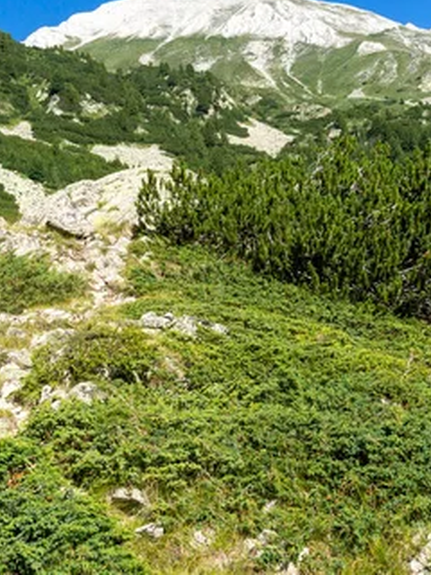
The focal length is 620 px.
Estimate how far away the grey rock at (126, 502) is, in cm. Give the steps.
Edges: (109, 500), (147, 500)
Actual size: about 37.3 cm
Size in the image = 147 - 109 = 38 px
Depth = focal length * actual size / size in the image = 620 * 37.3 / 38 = 608.6 cm
